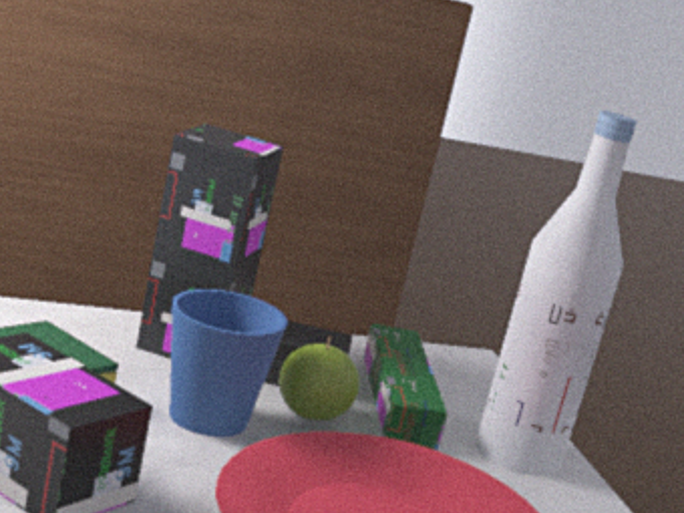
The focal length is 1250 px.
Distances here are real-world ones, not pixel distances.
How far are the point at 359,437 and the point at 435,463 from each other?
0.063 m

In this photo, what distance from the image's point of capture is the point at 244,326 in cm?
101.4

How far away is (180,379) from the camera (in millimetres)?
963

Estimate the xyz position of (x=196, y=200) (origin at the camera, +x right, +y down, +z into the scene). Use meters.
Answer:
(-0.119, -0.046, 1.053)

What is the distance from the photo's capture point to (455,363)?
1235 mm

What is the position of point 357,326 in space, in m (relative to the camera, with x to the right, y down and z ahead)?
(0.019, 0.090, 1.599)

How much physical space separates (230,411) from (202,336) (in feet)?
0.221

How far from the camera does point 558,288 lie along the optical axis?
0.978m

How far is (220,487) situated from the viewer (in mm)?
858

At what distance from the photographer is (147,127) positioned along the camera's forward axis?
1.447 m

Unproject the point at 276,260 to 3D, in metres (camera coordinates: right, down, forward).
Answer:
(-0.078, 0.006, 1.541)

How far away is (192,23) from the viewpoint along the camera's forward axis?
1.419 m

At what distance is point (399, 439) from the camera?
102.6cm

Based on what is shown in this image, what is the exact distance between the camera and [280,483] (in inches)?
35.58
